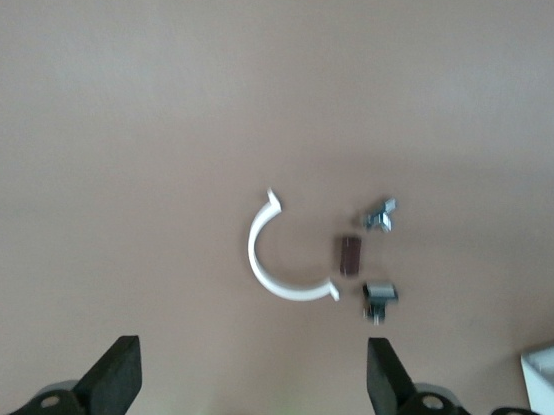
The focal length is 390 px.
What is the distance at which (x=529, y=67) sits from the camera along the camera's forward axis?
554mm

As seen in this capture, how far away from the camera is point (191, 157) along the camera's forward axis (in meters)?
0.57

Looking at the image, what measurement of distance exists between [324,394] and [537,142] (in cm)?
54.0

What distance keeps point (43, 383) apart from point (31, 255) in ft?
0.78

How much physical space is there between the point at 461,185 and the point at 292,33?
33.9cm

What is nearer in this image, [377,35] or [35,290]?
[377,35]

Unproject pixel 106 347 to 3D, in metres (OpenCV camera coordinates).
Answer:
(-0.288, 0.237, 0.649)

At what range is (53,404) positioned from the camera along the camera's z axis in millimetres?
102

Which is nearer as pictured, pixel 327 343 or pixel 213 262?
pixel 213 262

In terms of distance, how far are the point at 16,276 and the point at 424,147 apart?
26.33 inches

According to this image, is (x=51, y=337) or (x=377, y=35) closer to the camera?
(x=377, y=35)

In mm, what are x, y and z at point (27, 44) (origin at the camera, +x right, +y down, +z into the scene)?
(-343, -224, 532)

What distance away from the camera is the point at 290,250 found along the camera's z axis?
2.009 feet

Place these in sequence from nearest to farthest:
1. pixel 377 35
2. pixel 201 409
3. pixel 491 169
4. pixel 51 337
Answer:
pixel 377 35
pixel 491 169
pixel 51 337
pixel 201 409

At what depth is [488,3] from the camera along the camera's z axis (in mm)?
532

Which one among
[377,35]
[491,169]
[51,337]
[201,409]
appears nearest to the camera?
[377,35]

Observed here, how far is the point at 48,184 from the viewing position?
1.903ft

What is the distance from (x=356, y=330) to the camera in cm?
65.1

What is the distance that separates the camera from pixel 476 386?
0.69m

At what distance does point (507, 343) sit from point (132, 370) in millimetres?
716

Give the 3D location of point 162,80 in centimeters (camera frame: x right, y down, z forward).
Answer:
(-16.1, -17.9, 54.7)

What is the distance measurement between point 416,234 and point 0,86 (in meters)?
0.65

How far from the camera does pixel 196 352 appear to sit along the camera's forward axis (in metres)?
0.66
